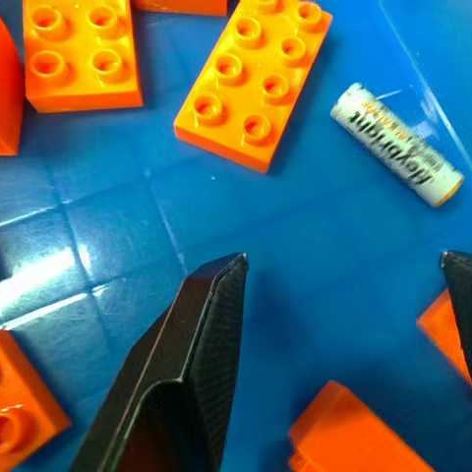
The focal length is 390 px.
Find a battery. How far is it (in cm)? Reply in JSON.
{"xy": [396, 145], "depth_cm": 12.1}
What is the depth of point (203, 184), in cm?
11.8
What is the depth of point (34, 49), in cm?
11.0
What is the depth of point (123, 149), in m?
0.12
